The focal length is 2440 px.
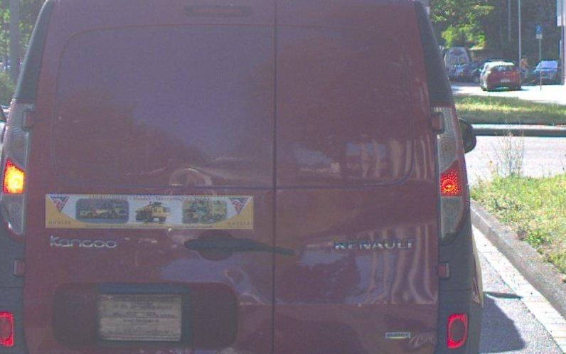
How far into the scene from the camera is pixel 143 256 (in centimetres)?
824

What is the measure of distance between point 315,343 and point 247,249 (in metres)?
0.39

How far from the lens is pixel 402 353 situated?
8241mm

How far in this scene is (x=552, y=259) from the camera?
670 inches

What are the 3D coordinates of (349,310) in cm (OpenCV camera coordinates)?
(22, 45, 825)

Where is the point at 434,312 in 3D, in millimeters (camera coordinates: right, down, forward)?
(515, 455, 8263)

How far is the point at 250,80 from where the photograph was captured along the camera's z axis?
8.23 m

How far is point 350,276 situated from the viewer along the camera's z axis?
27.0ft

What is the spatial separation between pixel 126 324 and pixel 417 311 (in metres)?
0.99

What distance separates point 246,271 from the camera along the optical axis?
8236 millimetres

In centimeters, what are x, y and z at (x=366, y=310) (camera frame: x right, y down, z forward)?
(28, 45, 825)

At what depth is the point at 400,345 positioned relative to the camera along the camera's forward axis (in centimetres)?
826

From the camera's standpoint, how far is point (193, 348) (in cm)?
822

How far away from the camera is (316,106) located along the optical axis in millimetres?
8230

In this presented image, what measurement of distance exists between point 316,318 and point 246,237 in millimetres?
362

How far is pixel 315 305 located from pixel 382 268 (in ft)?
0.86

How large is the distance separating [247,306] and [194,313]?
181 mm

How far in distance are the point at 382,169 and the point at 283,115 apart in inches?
15.2
